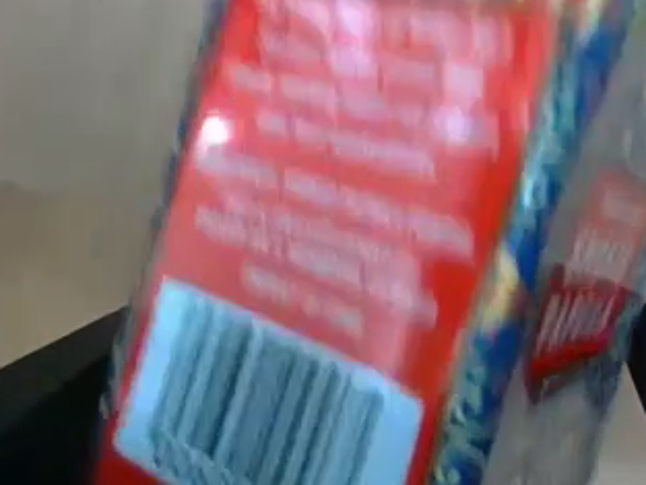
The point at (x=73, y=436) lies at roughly 0.078 meters from the camera.
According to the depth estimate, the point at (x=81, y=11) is 0.119 meters from the camera.
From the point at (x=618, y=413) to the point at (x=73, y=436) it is 0.096 meters.
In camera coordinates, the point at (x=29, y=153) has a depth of 0.122 meters.
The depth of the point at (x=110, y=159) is 0.122 meters.
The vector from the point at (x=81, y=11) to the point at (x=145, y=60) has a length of 0.014 meters.
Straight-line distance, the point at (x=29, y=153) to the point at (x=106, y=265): 0.024 meters.
